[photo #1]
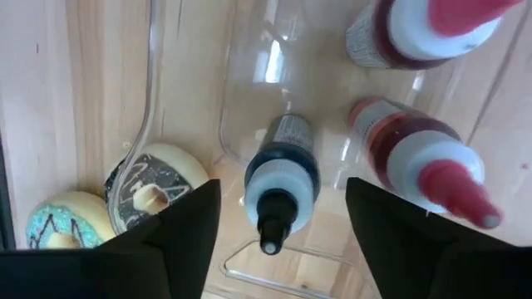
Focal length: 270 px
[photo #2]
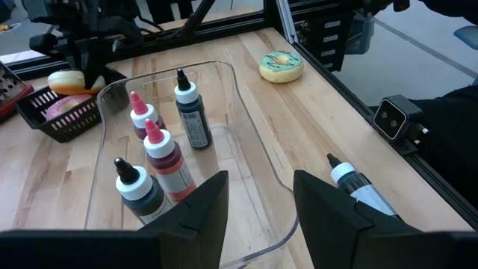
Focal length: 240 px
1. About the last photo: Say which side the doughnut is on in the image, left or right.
Left.
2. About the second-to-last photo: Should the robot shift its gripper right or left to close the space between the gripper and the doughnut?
Left.
